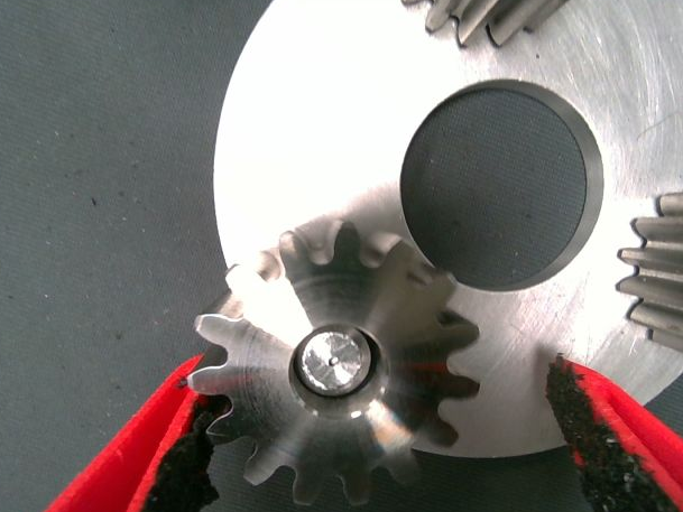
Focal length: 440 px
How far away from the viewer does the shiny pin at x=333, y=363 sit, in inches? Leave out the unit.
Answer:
3.0
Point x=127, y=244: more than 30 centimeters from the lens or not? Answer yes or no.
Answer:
No.
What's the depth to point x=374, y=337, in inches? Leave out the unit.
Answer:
2.9
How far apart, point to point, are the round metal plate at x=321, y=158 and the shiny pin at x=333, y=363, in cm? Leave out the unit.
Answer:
5.3
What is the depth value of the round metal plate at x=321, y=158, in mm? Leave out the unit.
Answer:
107
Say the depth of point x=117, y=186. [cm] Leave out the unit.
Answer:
11.1
